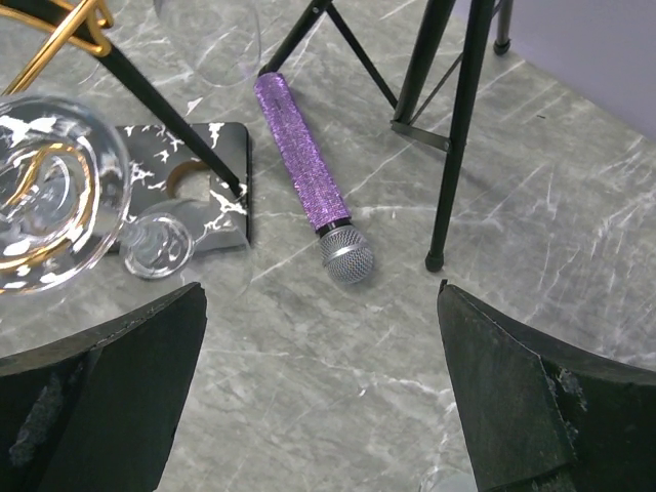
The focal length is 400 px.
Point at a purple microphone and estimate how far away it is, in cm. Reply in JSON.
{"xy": [346, 255], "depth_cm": 38.0}
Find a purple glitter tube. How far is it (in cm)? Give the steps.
Location: (320, 195)
Edge pixels: (282, 157), (315, 142)
Apparent size = √((315 - 282)² + (157 - 142)²) = 36 px
Real size ≈ 3.8 cm
Depth = focal length × real size / apparent size = 400 × 3.8 / 36 = 42.2 cm
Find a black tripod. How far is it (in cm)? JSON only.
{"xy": [411, 84], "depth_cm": 36.4}
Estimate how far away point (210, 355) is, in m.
0.41
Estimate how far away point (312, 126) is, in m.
0.46
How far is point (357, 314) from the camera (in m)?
0.42
